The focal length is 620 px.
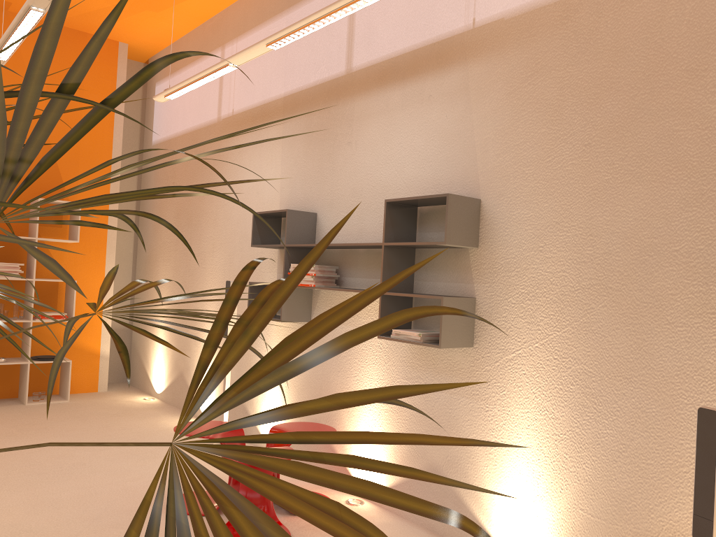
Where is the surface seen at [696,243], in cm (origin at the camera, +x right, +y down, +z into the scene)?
(134, -10, 245)

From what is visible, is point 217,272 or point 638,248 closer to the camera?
point 638,248

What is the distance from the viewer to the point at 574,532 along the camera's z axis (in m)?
2.79

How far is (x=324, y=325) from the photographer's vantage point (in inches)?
45.2

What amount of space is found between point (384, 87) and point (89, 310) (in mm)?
4396

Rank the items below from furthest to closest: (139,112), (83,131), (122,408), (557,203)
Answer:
(139,112)
(122,408)
(557,203)
(83,131)

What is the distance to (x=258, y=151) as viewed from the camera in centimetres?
519

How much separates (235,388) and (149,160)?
44 centimetres

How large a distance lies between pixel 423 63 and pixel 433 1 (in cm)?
36

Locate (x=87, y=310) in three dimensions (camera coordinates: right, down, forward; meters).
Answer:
(-2.91, 0.46, 6.67)

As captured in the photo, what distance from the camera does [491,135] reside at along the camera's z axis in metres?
3.27

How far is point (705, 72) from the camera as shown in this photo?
2.46m

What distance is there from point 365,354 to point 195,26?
4.15 m

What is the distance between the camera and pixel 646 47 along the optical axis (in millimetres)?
2645

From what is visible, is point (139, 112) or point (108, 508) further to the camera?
point (139, 112)

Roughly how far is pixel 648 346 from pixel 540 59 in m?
1.47

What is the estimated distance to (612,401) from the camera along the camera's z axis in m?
2.68

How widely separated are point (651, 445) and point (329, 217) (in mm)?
2539

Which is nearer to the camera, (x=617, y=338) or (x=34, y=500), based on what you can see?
(x=617, y=338)

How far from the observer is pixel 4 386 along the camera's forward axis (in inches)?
244

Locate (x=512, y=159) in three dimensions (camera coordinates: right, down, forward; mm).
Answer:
(789, -554, 3159)

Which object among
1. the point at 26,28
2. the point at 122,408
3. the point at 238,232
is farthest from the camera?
the point at 122,408

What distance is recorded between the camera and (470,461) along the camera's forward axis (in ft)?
10.7
